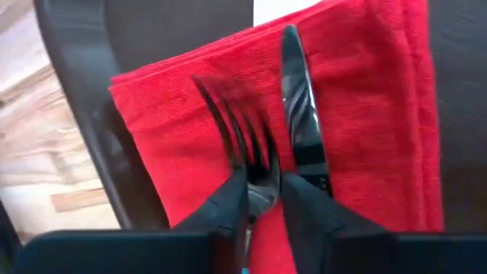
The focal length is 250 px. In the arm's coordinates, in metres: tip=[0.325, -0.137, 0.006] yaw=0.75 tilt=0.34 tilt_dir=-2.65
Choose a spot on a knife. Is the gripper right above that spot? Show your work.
Knife: pixel (298, 97)
Spot straight below the gripper: (267, 181)
Gap right in the picture ≈ 0.014 m
Gap up in the picture ≈ 0.038 m
Picture right, in the arm's axes = (cos(yaw), sin(yaw)) = (cos(0.75), sin(0.75)) = (0.732, 0.682)
Picture up, in the arm's axes = (-sin(yaw), cos(yaw)) = (-0.682, 0.732)
Move = gap right * picture right + gap up * picture up = 0.014 * (0.732, 0.682) + 0.038 * (-0.682, 0.732) = (-0.016, 0.037) m
Target = tip + move = (0.325, -0.137) + (-0.016, 0.037) = (0.309, -0.100) m
Distance to move = sqrt((-0.016)^2 + 0.037^2) = 0.040 m
Lined up (within 0.02 m)? 0.040 >= 0.02, so no
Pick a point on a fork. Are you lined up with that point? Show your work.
Fork: pixel (262, 170)
Spot straight below the gripper: (267, 181)
Gap right in the picture ≈ 0.000 m
Gap up in the picture ≈ 0.008 m
Picture right, in the arm's axes = (cos(yaw), sin(yaw)) = (cos(0.75), sin(0.75)) = (0.732, 0.682)
Picture up, in the arm's axes = (-sin(yaw), cos(yaw)) = (-0.682, 0.732)
Move = gap right * picture right + gap up * picture up = 0.000 * (0.732, 0.682) + 0.008 * (-0.682, 0.732) = (-0.005, 0.006) m
Target = tip + move = (0.325, -0.137) + (-0.005, 0.006) = (0.320, -0.131) m
Distance to move = sqrt((-0.005)^2 + 0.006^2) = 0.008 m
Lined up (within 0.02 m)? 0.008 < 0.02, so yes
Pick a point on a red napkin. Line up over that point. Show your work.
Red napkin: pixel (364, 36)
Spot straight below the gripper: (267, 181)
Gap right in the picture ≈ 0.033 m
Gap up in the picture ≈ 0.057 m
Picture right, in the arm's axes = (cos(yaw), sin(yaw)) = (cos(0.75), sin(0.75)) = (0.732, 0.682)
Picture up, in the arm's axes = (-sin(yaw), cos(yaw)) = (-0.682, 0.732)
Move = gap right * picture right + gap up * picture up = 0.033 * (0.732, 0.682) + 0.057 * (-0.682, 0.732) = (-0.015, 0.064) m
Target = tip + move = (0.325, -0.137) + (-0.015, 0.064) = (0.310, -0.073) m
Distance to move = sqrt((-0.015)^2 + 0.064^2) = 0.066 m
Lined up to begin with (within 0.02 m)? 0.066 >= 0.02, so no
